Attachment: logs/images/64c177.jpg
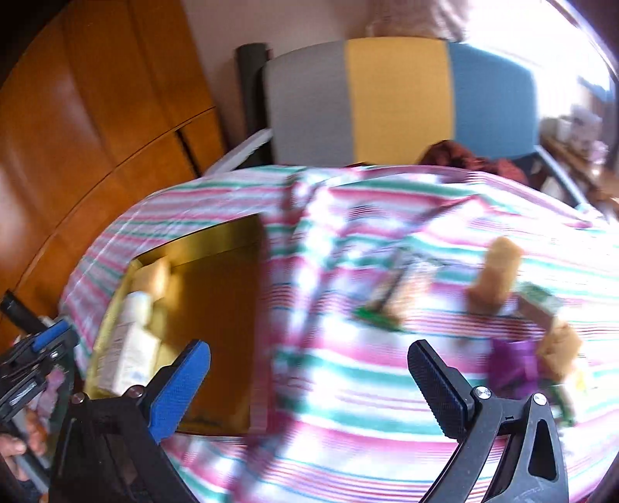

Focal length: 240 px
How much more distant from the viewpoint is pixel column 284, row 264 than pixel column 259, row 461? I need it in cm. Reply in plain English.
by 15.4 cm
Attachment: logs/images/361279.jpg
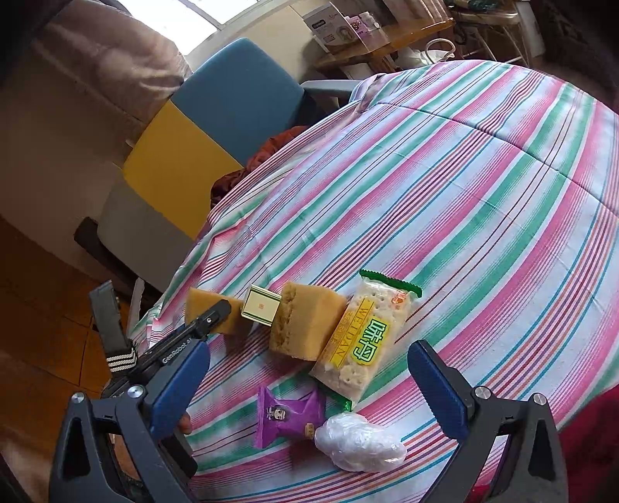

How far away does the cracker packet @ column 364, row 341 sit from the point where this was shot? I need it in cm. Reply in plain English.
Maybe 17.1 cm.
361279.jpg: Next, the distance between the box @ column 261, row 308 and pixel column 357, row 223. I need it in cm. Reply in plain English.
Looks like 13.8 cm.
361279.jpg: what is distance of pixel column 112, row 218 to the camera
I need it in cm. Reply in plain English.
81.1 cm from the camera.
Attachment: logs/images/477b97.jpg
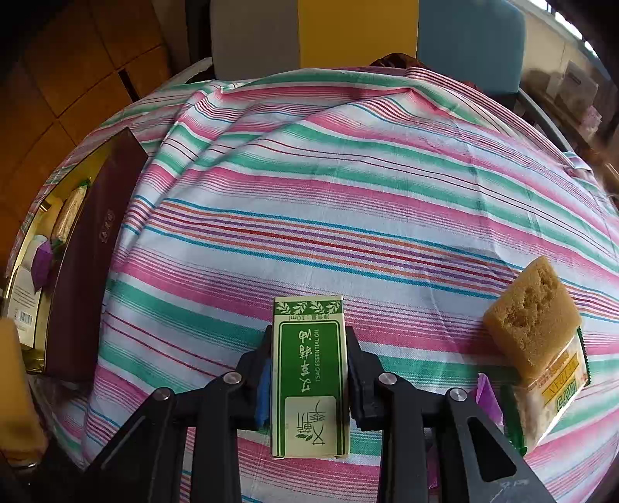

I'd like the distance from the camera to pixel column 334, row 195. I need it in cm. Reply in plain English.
Estimated at 17.0 cm.
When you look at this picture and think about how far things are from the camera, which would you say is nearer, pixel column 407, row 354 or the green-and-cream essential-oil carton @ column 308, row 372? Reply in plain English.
The green-and-cream essential-oil carton @ column 308, row 372 is closer.
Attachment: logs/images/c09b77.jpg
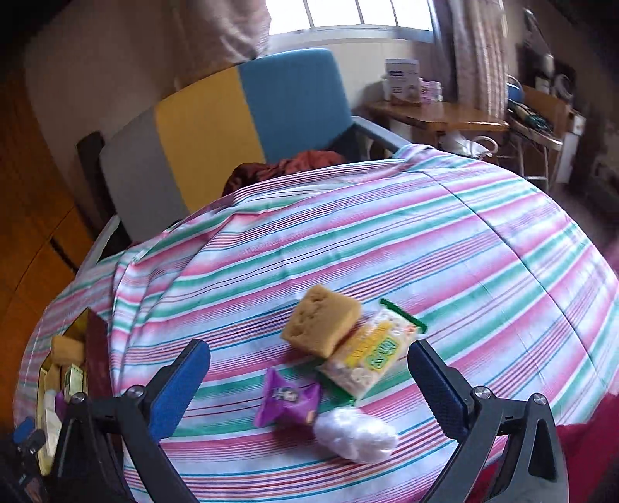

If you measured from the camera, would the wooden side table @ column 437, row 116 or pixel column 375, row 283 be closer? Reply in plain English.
Pixel column 375, row 283, by the look of it.
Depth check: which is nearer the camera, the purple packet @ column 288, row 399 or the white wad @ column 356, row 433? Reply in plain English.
The white wad, it seems.
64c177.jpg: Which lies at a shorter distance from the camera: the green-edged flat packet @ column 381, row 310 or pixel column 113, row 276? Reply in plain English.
Pretty sure it's the green-edged flat packet @ column 381, row 310.
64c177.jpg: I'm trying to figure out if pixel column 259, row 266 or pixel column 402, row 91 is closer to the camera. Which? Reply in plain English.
Pixel column 259, row 266.
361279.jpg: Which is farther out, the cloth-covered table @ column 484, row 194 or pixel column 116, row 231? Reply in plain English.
Pixel column 116, row 231.
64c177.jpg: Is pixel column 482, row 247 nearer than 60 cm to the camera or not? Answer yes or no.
yes
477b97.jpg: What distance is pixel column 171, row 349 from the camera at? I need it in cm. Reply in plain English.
12.7 cm or so.
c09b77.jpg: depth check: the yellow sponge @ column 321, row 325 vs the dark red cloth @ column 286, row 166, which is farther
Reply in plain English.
The dark red cloth, by depth.
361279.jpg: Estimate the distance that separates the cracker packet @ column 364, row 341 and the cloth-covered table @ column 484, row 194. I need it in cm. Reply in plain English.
~17.9 cm
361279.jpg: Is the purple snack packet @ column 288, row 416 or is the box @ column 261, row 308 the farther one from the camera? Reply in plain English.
The box, I'd say.
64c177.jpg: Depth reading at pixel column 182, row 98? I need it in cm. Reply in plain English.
Pixel column 182, row 98 sits about 89.9 cm away.
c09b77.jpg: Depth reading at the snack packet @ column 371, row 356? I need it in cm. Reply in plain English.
Maybe 20.5 cm.
